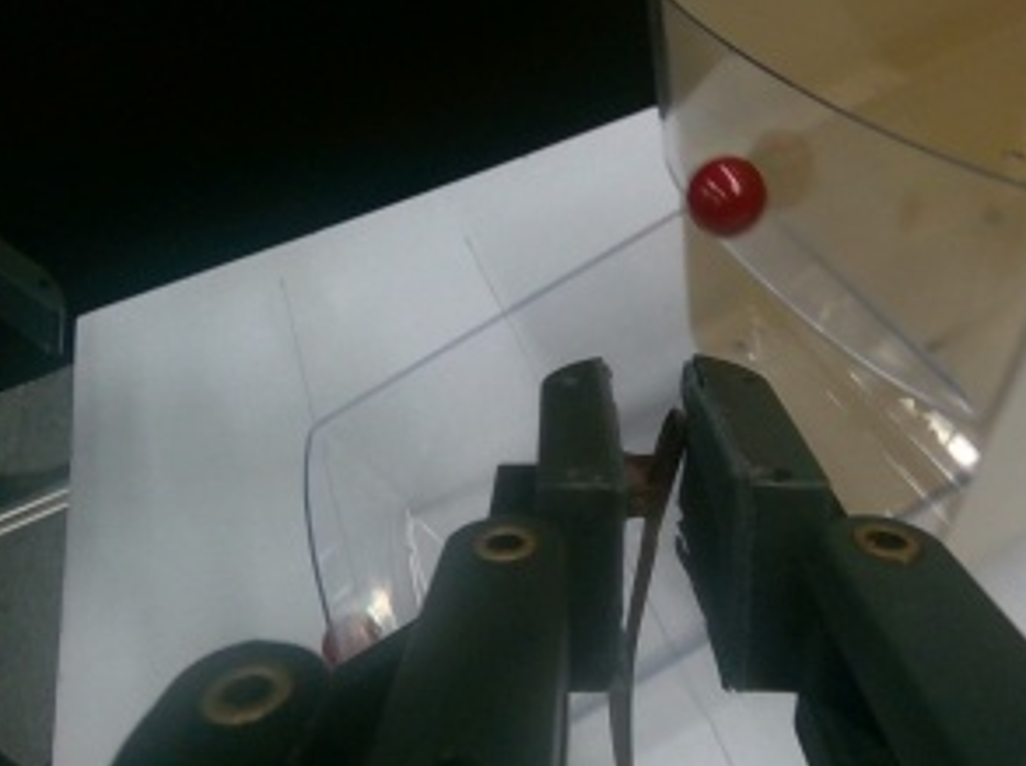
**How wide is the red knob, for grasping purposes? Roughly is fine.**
~16 mm

